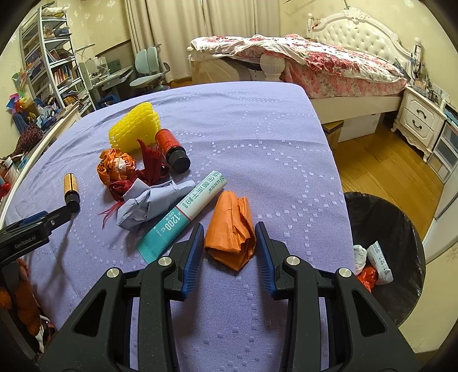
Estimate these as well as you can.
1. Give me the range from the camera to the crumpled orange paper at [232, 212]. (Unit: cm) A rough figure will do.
12
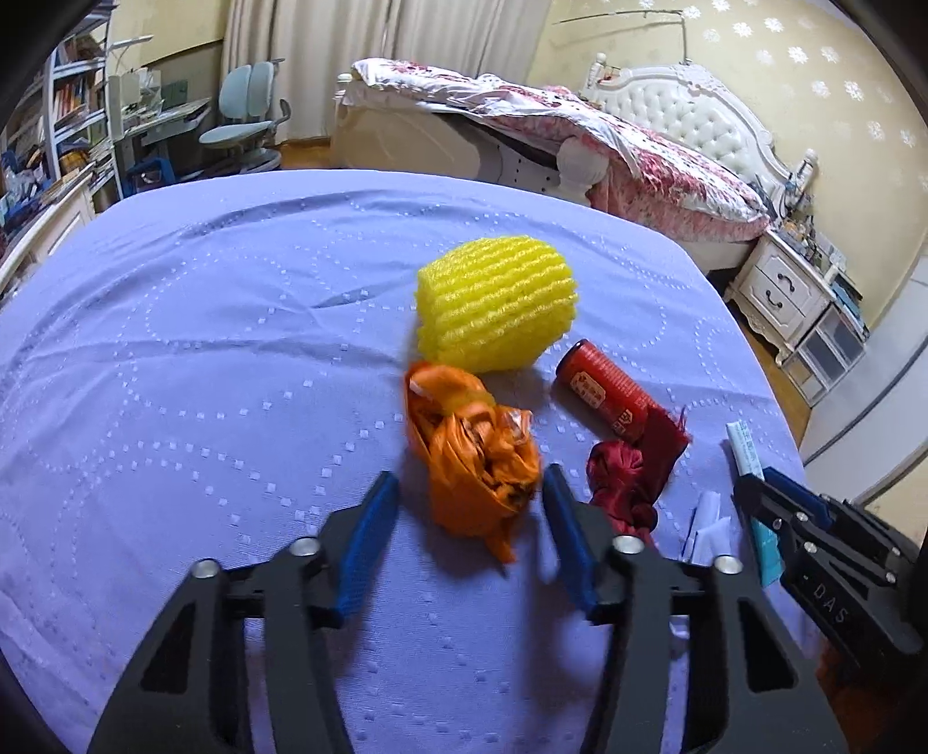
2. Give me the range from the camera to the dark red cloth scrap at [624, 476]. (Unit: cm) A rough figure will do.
12
